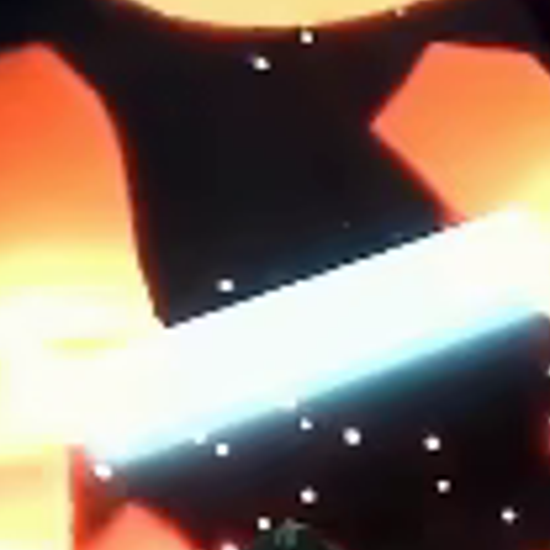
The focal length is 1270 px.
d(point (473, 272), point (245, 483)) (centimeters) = 14.0
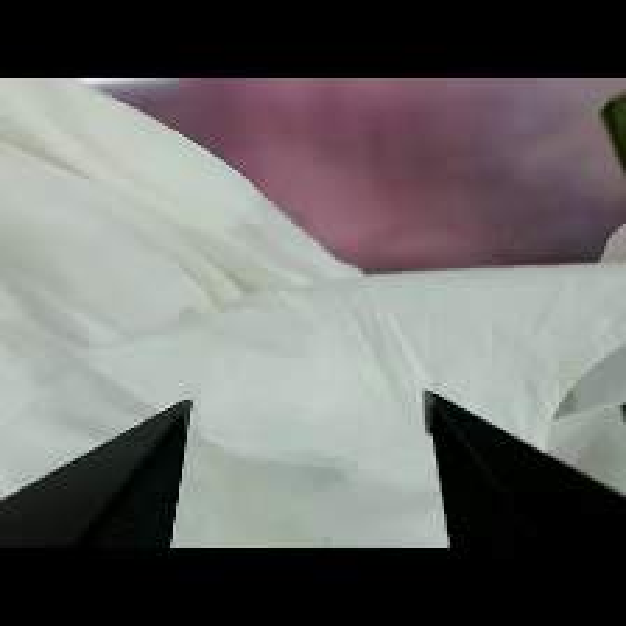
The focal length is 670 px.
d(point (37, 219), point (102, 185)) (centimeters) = 3.1
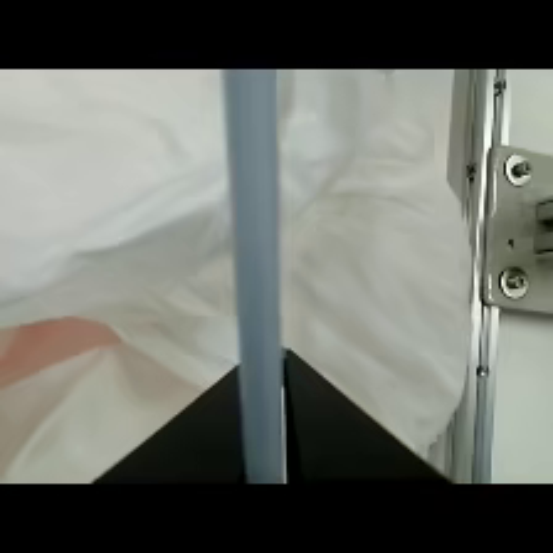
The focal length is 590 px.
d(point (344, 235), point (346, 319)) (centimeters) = 3.7
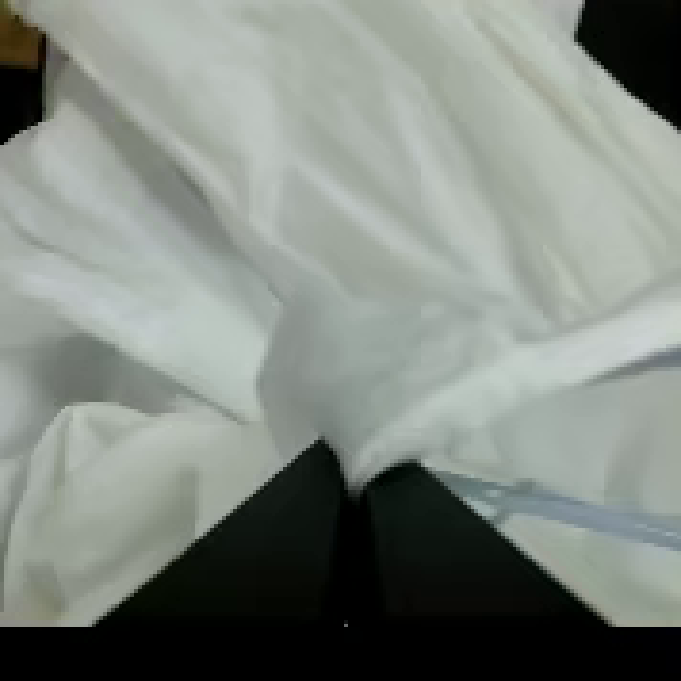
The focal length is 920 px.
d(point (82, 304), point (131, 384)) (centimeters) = 4.2
